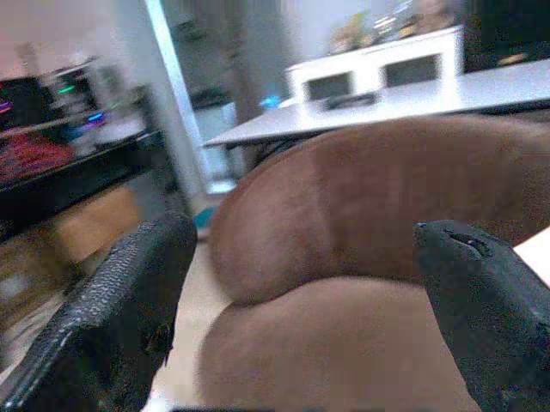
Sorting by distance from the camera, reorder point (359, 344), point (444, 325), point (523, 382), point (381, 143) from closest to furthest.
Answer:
1. point (523, 382)
2. point (444, 325)
3. point (359, 344)
4. point (381, 143)

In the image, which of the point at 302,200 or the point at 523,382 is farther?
the point at 302,200

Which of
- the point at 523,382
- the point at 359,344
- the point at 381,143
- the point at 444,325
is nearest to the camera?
the point at 523,382

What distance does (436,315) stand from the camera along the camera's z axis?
0.295 feet

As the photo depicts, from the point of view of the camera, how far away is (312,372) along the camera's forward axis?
624mm

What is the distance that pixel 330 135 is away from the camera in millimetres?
936

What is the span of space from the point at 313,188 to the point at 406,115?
1.089 feet

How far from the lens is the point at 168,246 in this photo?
7.8 cm

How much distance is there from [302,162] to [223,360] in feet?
1.674

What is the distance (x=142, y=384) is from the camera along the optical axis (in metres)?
0.070

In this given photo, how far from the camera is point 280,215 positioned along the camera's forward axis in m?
0.891

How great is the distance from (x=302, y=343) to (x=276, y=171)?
433mm

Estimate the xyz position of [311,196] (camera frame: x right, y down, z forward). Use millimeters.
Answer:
(90, -20, 901)

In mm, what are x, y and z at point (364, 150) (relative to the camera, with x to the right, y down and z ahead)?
(219, -134, 866)

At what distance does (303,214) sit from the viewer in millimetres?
901

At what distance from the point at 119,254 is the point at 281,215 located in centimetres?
82.3

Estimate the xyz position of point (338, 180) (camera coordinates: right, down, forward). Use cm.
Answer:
(15.5, -6.1, 88.2)

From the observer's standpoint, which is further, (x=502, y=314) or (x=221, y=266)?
(x=221, y=266)

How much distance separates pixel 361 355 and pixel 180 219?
636 mm

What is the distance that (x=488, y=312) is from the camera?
0.219ft

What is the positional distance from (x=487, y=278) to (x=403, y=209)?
2.550ft

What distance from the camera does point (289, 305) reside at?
0.845m
